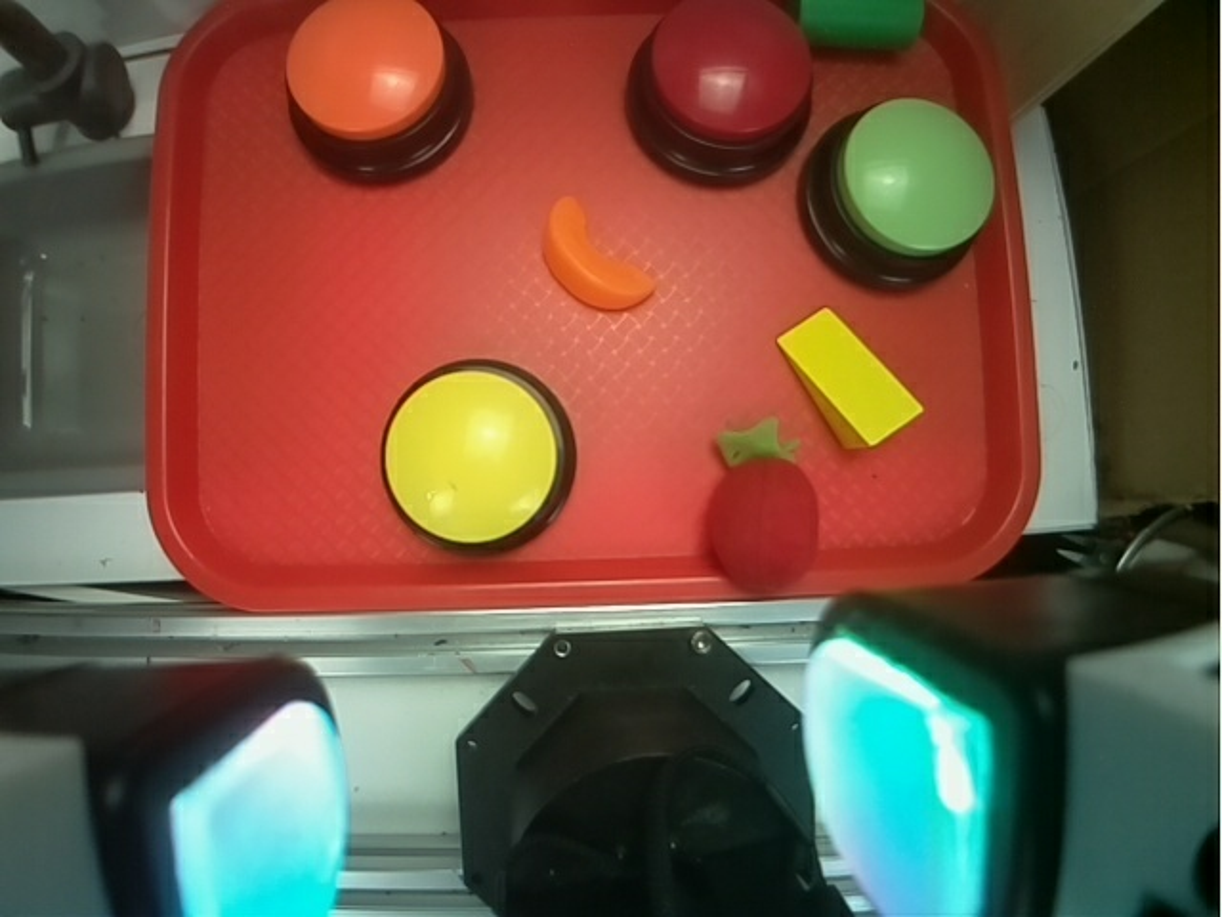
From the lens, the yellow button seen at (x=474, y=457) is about 25.1 cm away.
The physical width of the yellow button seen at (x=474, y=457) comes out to 8.0 cm.
